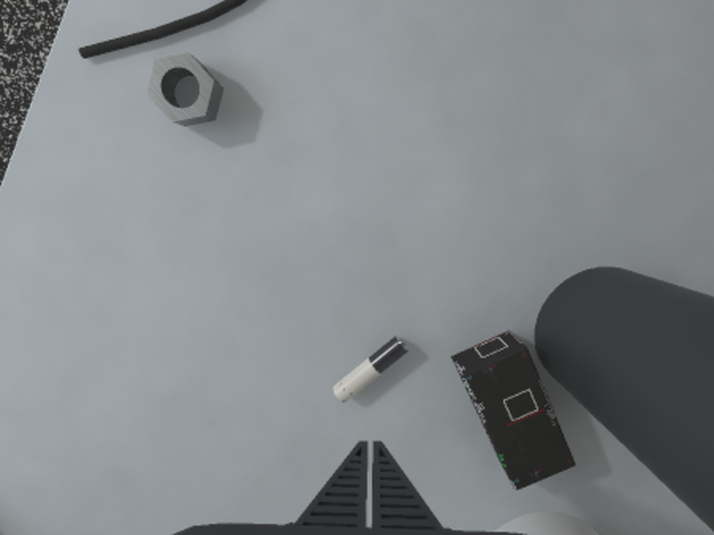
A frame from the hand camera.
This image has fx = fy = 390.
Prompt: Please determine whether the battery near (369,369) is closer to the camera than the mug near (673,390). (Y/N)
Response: N.

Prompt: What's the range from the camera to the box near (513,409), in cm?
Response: About 19 cm.

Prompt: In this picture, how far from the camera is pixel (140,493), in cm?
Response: About 23 cm.

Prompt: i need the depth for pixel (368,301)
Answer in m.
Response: About 0.21 m.

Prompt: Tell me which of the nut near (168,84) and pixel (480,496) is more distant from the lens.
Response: Pixel (480,496).

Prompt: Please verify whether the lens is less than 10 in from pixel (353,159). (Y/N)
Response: Y.

